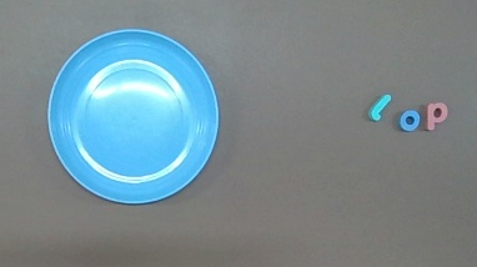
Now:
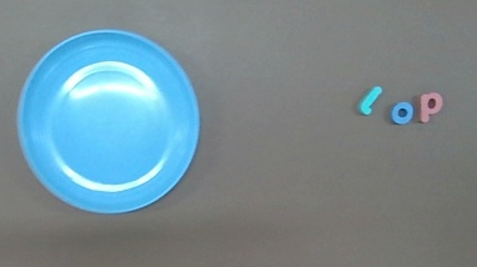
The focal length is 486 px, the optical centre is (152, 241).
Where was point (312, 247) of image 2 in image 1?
[320, 245]
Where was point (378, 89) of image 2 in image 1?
[388, 97]
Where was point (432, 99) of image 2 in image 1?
[438, 108]
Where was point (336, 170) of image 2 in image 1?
[346, 172]
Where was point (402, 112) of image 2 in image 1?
[410, 120]
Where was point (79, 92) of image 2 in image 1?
[106, 87]
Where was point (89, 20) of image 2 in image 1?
[119, 20]
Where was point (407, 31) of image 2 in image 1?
[417, 44]
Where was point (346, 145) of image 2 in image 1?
[356, 149]
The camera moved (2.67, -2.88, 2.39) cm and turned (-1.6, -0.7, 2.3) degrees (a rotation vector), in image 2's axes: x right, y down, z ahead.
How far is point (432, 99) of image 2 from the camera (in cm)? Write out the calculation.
In image 1: (438, 108)
Lens distortion: small
With the camera's turn undone = (438, 108) rotated by (1.6, 0.7, -2.3) degrees = (443, 81)
Parallax in y = 81 - 99 = -18 px
Pixels from centre = 81 - 241 = -160 px
Depth = (focal length * move down - pixels from centre * move ahead) / parallax = (486 * (-2.88) - (-160) * 2.39) / (-18) = (-1399.68 - (-382.4)) / (-18) = -1017.28 / (-18) = 56.5 cm
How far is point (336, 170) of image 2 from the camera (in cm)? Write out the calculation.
In image 1: (346, 172)
Lens distortion: small
With the camera's turn undone = (346, 172) rotated by (1.6, 0.7, -2.3) degrees = (351, 150)
Parallax in y = 150 - 170 = -20 px
Pixels from centre = 150 - 241 = -91 px
Depth = (focal length * move down - pixels from centre * move ahead) / parallax = (486 * (-2.88) - (-91) * 2.39) / (-20) = (-1399.68 - (-217.49)) / (-20) = -1182.19 / (-20) = 59.1 cm
